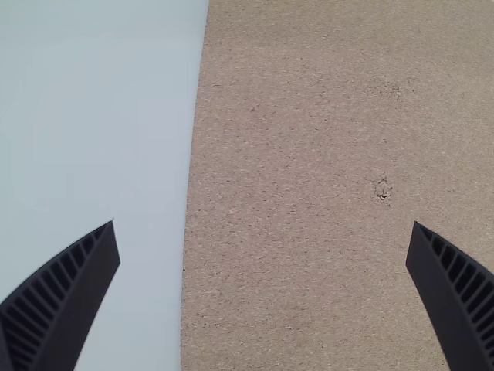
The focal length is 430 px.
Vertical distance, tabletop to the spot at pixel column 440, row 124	0.0 inches
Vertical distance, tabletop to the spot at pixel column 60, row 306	6.2 inches
